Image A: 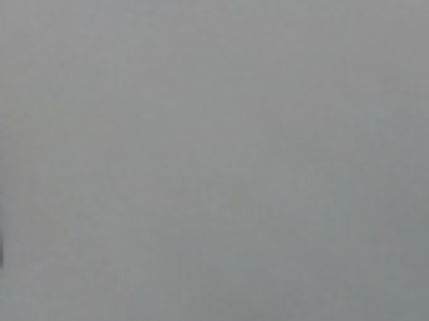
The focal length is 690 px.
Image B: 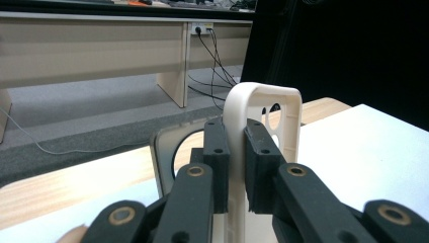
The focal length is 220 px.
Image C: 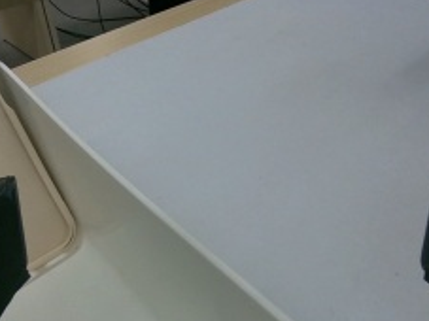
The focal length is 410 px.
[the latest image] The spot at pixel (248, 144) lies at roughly 338 millimetres from the camera.
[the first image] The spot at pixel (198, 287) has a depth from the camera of 202 millimetres.
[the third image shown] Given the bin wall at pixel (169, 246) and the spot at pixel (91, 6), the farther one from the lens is the spot at pixel (91, 6).
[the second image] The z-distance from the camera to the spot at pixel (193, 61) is 1675 millimetres.
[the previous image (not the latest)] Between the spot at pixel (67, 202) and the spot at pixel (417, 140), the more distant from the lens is the spot at pixel (417, 140).
